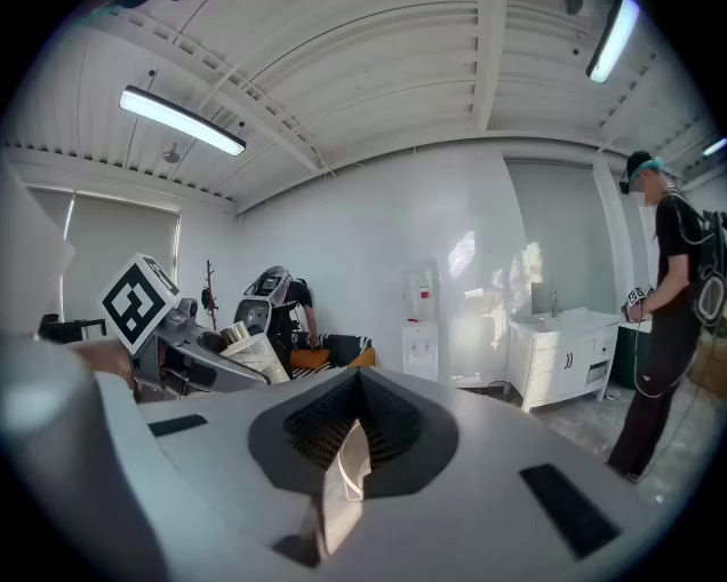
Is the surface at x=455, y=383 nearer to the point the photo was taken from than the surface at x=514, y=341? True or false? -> False
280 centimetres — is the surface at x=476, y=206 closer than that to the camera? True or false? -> True
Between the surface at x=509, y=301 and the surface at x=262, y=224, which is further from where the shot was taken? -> The surface at x=262, y=224
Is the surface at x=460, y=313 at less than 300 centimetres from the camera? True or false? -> True
